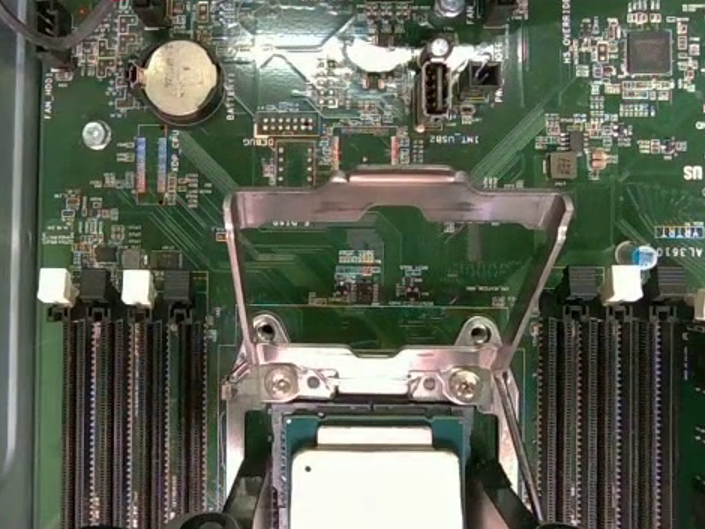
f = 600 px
### Tell me the distance between the camera and the round silver battery at (x=180, y=77).
Depth: 15.0 centimeters.

### Need depth of point (x=198, y=203) from the camera.
Approximately 15.6 centimeters.

### How far is point (x=168, y=481) from where the picture was taken?
It's about 15.4 centimeters away.

### How far off is point (x=623, y=87) from the round silver battery at (x=180, y=77)?
11.6 centimeters

### Find the distance between point (x=506, y=388) and the camera.
About 15.6 centimeters from the camera.

